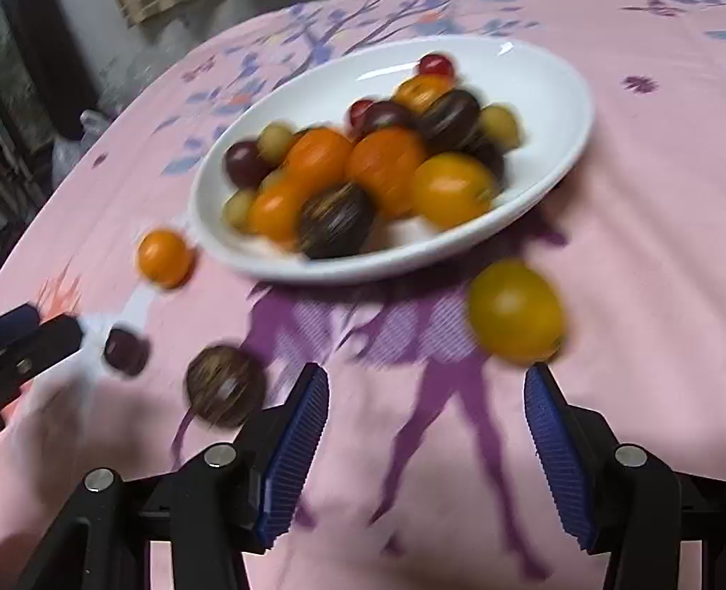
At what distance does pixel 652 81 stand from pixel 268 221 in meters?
0.285

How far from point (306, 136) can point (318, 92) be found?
0.126 metres

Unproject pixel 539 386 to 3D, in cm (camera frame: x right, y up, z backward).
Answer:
(4.4, -2.4, -10.2)

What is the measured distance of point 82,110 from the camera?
1255 millimetres

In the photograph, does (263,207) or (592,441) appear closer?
(592,441)

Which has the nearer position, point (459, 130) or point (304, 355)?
point (459, 130)

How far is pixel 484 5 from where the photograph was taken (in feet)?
1.307

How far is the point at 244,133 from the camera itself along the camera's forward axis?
12.35 inches

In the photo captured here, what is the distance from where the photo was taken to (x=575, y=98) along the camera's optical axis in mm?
209

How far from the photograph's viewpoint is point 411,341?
0.187 meters

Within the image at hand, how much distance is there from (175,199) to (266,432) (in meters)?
0.310

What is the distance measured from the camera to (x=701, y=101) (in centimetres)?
20.9

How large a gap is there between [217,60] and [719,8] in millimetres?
669

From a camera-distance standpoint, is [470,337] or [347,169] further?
[347,169]

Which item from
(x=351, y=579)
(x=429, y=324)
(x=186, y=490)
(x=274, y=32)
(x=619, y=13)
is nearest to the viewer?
(x=186, y=490)

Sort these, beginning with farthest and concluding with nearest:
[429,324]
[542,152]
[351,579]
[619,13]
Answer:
[619,13] > [542,152] > [429,324] > [351,579]

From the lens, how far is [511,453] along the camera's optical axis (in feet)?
0.467

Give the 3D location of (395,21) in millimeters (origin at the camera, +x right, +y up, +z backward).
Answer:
(27, 310, -424)

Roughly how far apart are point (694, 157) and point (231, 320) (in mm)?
276

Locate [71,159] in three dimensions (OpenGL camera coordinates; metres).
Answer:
(-0.912, 0.381, -1.069)

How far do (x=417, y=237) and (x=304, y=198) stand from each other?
0.061 metres

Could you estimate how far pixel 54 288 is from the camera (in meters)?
0.328

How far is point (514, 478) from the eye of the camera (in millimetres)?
136
